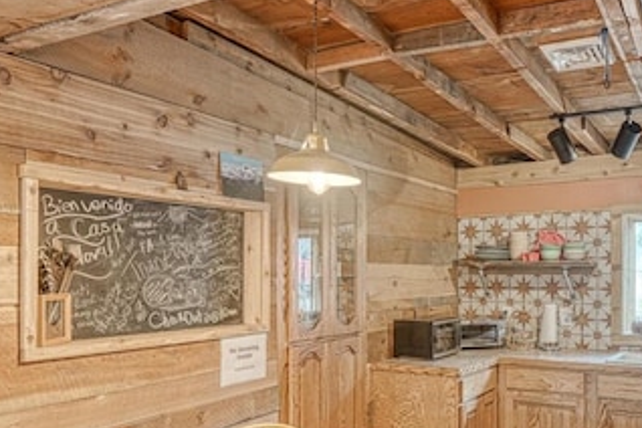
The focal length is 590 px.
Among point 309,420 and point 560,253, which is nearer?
point 309,420

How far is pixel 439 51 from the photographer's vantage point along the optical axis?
2538mm

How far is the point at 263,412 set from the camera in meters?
2.92

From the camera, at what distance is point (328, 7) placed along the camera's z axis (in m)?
2.23

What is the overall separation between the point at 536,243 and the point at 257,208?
2.25 m

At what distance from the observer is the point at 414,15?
2.41m

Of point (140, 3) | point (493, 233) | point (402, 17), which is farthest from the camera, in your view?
point (493, 233)

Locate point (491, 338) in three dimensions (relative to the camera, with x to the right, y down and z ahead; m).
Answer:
(1.22, 0.89, 4.04)

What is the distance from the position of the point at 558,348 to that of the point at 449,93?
211 centimetres

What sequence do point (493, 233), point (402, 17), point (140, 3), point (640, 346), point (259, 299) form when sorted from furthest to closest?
1. point (493, 233)
2. point (640, 346)
3. point (259, 299)
4. point (402, 17)
5. point (140, 3)

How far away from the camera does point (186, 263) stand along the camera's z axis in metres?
2.68

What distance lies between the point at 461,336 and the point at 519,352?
44 centimetres

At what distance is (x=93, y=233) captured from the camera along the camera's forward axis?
2391mm

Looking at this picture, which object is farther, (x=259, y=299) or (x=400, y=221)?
(x=400, y=221)

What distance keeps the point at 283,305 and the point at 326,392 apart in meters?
0.60

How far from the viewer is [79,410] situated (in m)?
2.28

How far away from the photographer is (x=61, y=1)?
1.82 meters

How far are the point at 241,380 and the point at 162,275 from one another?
0.63 metres

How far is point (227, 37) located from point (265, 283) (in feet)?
3.71

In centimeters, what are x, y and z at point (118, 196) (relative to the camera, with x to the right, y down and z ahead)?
(-74, -5, 248)

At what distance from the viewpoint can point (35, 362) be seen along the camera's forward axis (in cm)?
217

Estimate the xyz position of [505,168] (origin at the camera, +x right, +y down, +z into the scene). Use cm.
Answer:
(143, -35, 445)
